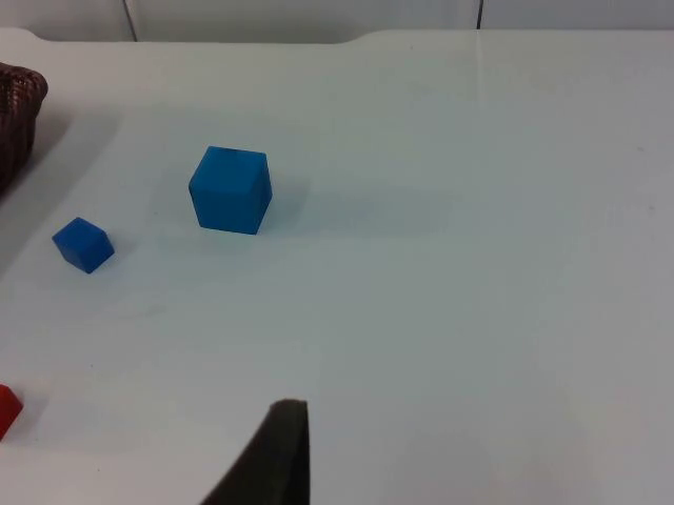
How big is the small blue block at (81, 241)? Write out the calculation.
Actual span ≈ 3.9 cm
Edges: (67, 224), (100, 264)
Span in pixels = √((100 - 67)² + (264 - 224)²) = 52 px
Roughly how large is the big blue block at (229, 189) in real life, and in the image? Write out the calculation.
Actual span ≈ 6.6 cm
Edges: (224, 229), (235, 150)
Span in pixels = √((235 - 224)² + (229 - 150)²) = 80 px
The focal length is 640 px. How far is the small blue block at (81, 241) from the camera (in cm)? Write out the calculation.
Depth = focal length · actual span / span in pixels = 640 · 3.9 / 52 = 48.0 cm
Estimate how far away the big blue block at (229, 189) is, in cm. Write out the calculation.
Depth = focal length · actual span / span in pixels = 640 · 6.6 / 80 = 52.8 cm
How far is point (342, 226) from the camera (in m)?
0.54
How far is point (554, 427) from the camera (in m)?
0.41
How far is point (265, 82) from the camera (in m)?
0.68
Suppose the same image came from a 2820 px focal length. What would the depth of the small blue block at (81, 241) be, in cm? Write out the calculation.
Depth = focal length · actual span / span in pixels = 2820 · 3.9 / 52 = 211.5 cm
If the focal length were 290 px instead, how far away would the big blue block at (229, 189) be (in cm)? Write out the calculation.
Depth = focal length · actual span / span in pixels = 290 · 6.6 / 80 = 23.9 cm
